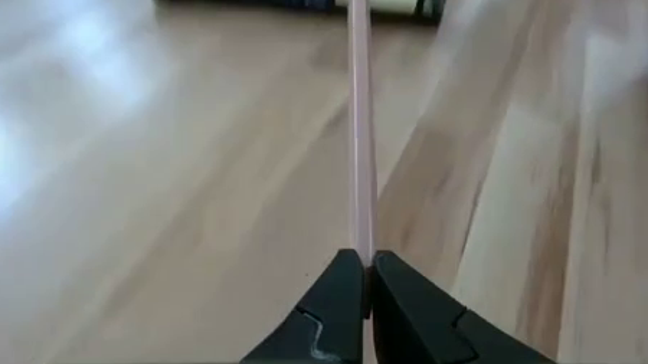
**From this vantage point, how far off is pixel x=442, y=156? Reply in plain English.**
The depth of pixel x=442, y=156 is 242 mm.

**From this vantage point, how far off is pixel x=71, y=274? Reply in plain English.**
The depth of pixel x=71, y=274 is 172 mm.

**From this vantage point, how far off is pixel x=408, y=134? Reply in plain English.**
The depth of pixel x=408, y=134 is 252 mm.

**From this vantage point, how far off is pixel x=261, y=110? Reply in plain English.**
The depth of pixel x=261, y=110 is 253 mm.

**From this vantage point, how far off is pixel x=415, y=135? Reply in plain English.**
The depth of pixel x=415, y=135 is 251 mm.

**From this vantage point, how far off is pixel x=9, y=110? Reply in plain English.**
The depth of pixel x=9, y=110 is 231 mm.

